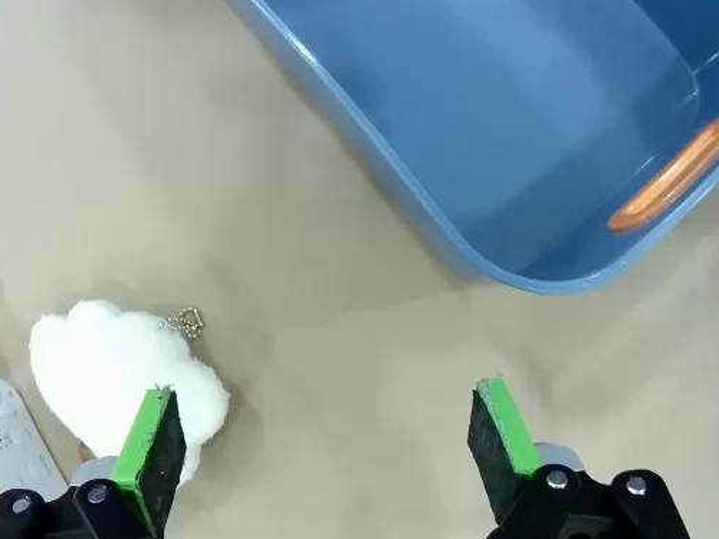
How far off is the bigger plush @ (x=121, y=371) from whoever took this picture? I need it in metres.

About 0.210 metres.

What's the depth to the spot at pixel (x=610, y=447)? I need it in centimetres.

Maybe 23.2 centimetres.

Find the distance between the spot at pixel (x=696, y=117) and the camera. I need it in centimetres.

Roughly 23.6 centimetres from the viewpoint.

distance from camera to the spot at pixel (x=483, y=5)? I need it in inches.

9.8 inches, roughly.

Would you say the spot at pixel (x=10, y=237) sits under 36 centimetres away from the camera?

yes

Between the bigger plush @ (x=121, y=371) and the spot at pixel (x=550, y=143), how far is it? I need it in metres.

They're about 0.227 metres apart.

